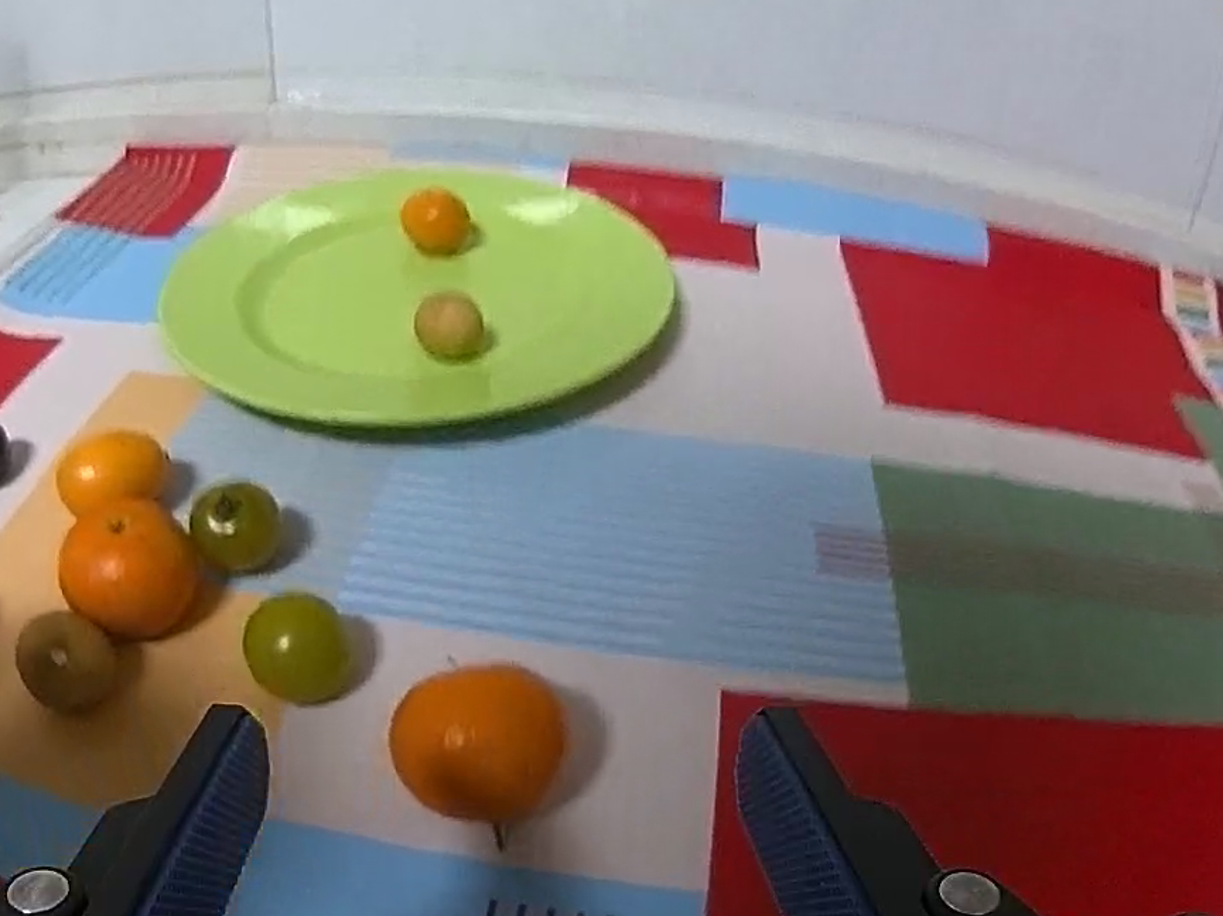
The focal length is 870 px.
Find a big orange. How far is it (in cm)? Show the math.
Location: (475, 737)
Endpoints: (394, 710), (562, 770)
Span in pixels = √((562 - 394)² + (770 - 710)²) = 178 px
True span ≈ 3.9 cm
Depth = focal length × true span / span in pixels = 870 × 3.9 / 178 = 19.1 cm
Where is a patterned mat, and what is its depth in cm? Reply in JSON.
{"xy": [1027, 345], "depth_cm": 36.2}
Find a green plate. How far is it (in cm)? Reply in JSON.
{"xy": [263, 303], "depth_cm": 36.4}
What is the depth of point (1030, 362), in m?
0.35
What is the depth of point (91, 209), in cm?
44.6
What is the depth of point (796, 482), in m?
0.29
